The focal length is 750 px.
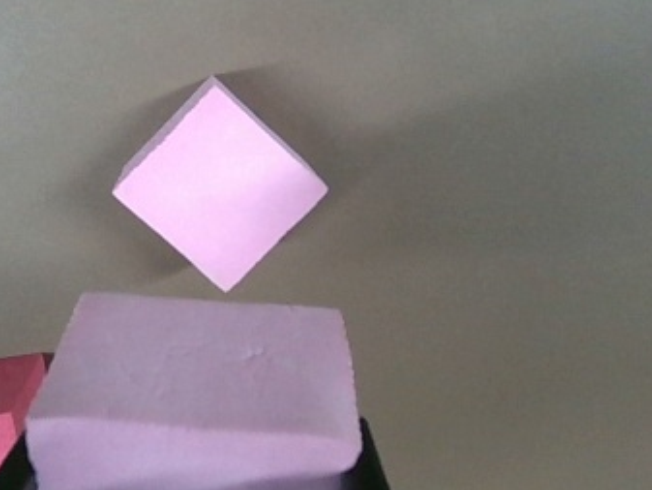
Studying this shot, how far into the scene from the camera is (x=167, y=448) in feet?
0.422

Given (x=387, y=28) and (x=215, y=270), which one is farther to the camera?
(x=387, y=28)

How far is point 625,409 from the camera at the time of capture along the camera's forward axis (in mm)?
426

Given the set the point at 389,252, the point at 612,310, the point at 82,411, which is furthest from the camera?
the point at 612,310

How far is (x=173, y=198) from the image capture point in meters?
0.291

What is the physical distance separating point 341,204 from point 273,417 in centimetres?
23.9

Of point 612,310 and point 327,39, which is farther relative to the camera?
point 612,310

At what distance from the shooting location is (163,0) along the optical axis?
32.4 cm

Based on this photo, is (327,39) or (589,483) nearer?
(327,39)

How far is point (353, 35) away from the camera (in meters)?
0.343

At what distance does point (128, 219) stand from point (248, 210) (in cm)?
8.3

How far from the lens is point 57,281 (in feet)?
1.160

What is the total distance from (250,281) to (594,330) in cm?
18.2

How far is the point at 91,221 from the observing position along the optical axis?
34.8 centimetres

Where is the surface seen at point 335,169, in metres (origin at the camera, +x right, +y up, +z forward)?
(0.004, 0.036, 0.361)

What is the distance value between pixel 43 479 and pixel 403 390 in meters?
0.283

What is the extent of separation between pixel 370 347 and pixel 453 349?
0.044 metres

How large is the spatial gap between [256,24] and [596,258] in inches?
8.20

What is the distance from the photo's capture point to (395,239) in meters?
0.376

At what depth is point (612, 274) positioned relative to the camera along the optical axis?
1.315 ft

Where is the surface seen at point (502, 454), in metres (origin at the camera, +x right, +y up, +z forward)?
(0.093, -0.111, 0.422)

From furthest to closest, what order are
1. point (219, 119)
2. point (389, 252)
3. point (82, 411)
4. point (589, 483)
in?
1. point (589, 483)
2. point (389, 252)
3. point (219, 119)
4. point (82, 411)

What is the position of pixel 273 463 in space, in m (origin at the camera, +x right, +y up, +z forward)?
(-0.009, -0.037, 0.131)
